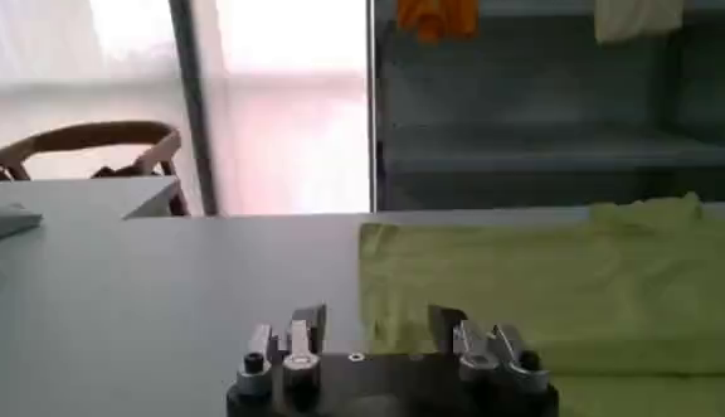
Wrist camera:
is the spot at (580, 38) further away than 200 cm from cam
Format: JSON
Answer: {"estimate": false}
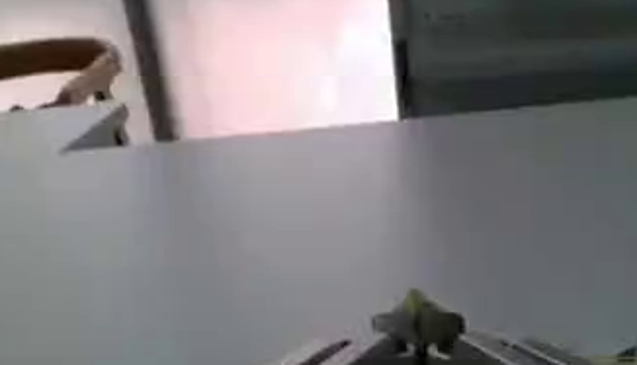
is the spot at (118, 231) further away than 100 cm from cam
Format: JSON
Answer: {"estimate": false}
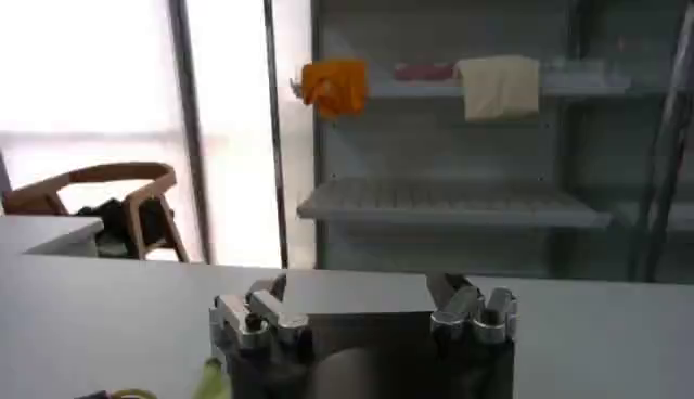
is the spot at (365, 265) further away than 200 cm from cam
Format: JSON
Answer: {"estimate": false}
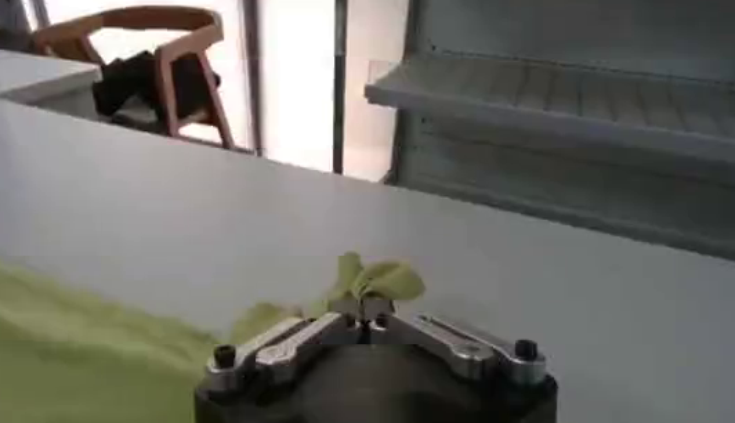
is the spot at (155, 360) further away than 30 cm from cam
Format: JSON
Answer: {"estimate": false}
